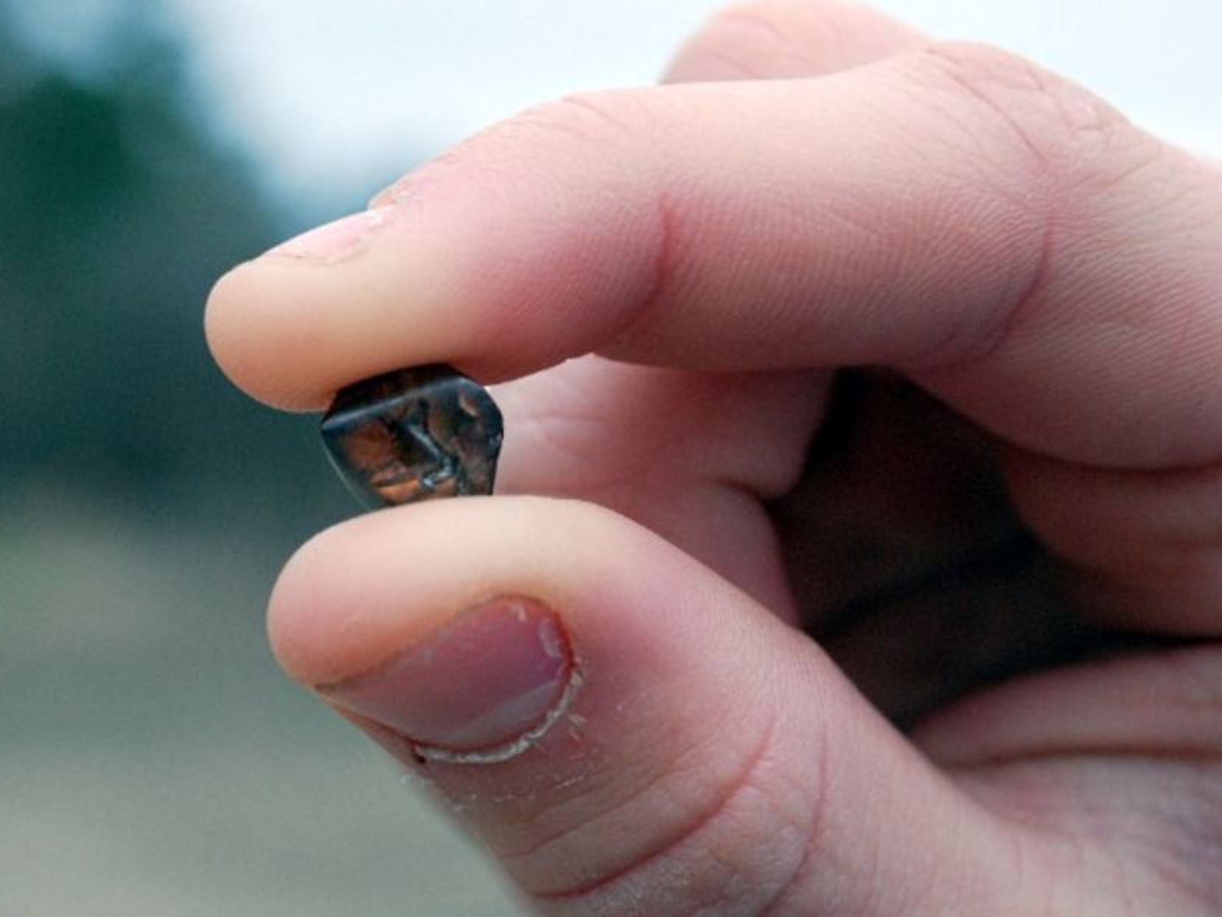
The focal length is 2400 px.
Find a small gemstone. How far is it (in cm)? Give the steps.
Pixel: (414, 434)
Edge pixels: (321, 437), (499, 433)
Span in the image = sqrt((499 - 321)^2 + (437 - 433)^2) = 178 px
True span: about 1.0 cm
Depth = focal length * true span / span in the image = 2400 * 1.0 / 178 = 13.5 cm
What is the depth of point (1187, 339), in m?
0.157
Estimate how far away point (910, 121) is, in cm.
15.4
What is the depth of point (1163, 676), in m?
0.169
